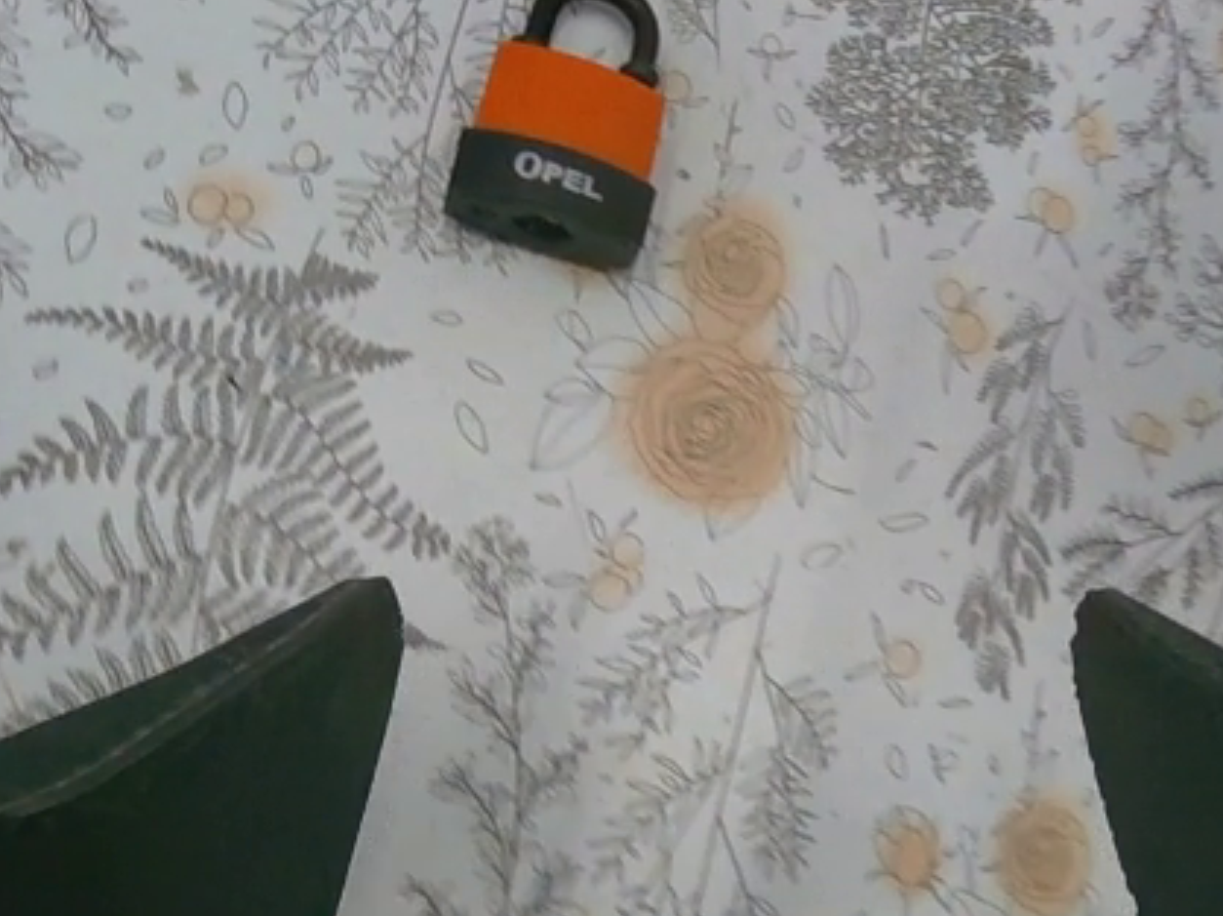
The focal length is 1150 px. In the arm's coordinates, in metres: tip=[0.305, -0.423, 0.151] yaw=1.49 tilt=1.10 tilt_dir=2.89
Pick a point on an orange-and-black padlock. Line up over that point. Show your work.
Orange-and-black padlock: pixel (554, 153)
Going straight down, the gripper lands at: (567, 650)
Offset right in the image ≈ -0.012 m
Offset up in the image ≈ 0.107 m
Image right, in the arm's axes = (cos(yaw), sin(yaw)) = (cos(1.49), sin(1.49)) = (0.081, 0.997)
Image up, in the arm's axes = (-sin(yaw), cos(yaw)) = (-0.997, 0.081)
Move = offset right · image right + offset up · image up = -0.012 · (0.081, 0.997) + 0.107 · (-0.997, 0.081) = (-0.108, -0.003) m
Target = tip + move = (0.305, -0.423) + (-0.108, -0.003) = (0.197, -0.426) m
Distance to move = √((-0.108)² + (-0.003)²) = 0.108 m
Lined up already (within 0.02 m)? 0.108 ≥ 0.02, so no
